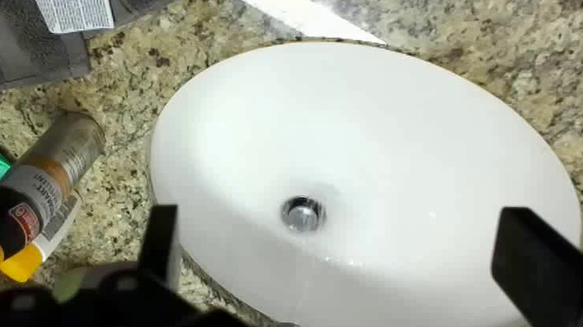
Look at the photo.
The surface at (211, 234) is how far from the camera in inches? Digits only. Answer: 24.6
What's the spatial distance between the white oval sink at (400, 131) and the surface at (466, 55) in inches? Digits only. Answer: 3.4
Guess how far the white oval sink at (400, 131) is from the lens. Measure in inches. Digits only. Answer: 20.3
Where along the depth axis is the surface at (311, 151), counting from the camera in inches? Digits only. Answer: 21.6
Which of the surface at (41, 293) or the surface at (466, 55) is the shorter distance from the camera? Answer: surface at (41, 293)
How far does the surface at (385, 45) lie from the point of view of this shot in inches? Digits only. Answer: 18.6
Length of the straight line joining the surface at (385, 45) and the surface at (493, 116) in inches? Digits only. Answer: 4.1
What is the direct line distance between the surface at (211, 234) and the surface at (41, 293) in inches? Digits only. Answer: 20.5
